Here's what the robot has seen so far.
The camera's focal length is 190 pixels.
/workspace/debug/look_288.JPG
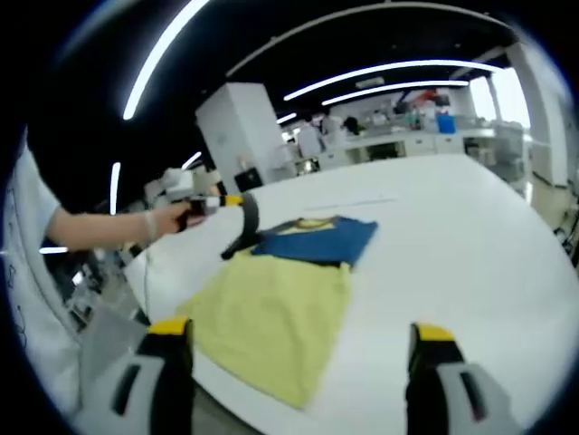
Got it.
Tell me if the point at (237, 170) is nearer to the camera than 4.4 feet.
no
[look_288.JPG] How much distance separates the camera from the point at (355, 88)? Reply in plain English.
Somewhere near 15.5 feet.
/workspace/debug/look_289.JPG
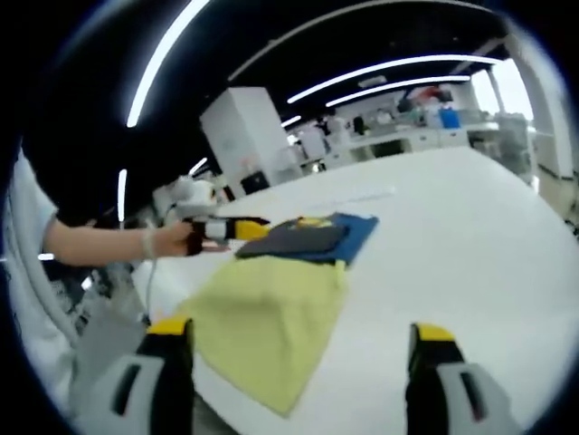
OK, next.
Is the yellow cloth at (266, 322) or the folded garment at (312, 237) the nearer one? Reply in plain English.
The yellow cloth.
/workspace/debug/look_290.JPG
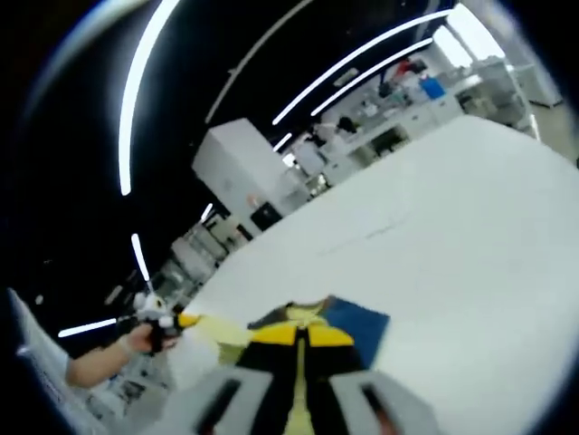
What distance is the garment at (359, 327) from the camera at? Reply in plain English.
The camera is 0.8 feet from the garment at (359, 327).
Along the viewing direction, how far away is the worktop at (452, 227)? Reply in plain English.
About 0.8 feet.
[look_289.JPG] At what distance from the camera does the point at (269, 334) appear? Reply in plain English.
Roughly 0.7 feet from the viewpoint.
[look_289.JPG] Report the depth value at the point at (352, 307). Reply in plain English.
I'd estimate 0.7 feet.
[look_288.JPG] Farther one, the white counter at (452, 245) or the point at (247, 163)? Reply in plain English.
It's the point at (247, 163).
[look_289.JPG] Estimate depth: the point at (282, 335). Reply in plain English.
It's roughly 0.7 feet from the lens.
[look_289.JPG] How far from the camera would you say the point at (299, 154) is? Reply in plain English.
The depth is 9.0 feet.
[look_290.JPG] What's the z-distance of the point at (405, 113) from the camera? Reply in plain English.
It's roughly 5.6 feet from the lens.
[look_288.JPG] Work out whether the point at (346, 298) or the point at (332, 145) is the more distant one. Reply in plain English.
I'd go with the point at (332, 145).
